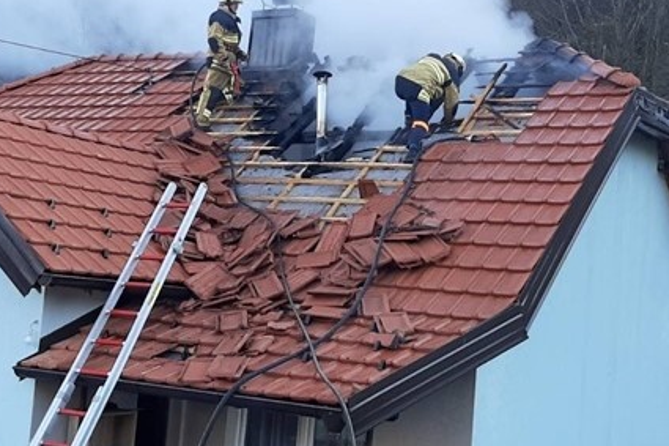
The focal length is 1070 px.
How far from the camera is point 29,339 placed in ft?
26.5

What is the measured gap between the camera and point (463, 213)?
8365 mm

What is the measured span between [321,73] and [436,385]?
5.18 meters

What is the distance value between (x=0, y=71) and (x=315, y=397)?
27.2 meters

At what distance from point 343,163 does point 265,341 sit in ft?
9.23

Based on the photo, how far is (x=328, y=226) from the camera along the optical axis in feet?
28.6

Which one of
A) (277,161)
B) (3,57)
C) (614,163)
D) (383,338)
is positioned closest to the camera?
(383,338)

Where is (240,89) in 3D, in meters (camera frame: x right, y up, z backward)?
(-1.07, 1.52, -12.22)

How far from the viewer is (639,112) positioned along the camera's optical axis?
8.95 m

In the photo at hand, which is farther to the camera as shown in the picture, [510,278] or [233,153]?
[233,153]

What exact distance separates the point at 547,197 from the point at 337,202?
1900 mm

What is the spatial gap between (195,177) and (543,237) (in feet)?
12.5

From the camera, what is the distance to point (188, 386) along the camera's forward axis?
722 centimetres

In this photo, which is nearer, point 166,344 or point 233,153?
point 166,344

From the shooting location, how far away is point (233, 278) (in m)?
8.56

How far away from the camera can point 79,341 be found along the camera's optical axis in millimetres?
8057

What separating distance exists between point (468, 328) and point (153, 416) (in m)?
3.40

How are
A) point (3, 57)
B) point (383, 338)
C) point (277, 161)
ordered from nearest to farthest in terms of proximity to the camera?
point (383, 338)
point (277, 161)
point (3, 57)

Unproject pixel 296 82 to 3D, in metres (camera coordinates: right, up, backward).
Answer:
(-0.42, 1.55, -11.89)

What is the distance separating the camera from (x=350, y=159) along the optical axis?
1008cm

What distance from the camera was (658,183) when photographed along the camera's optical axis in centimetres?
998

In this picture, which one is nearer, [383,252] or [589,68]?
[383,252]

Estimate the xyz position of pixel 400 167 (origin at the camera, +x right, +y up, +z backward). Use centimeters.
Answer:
(58, 49, -949)
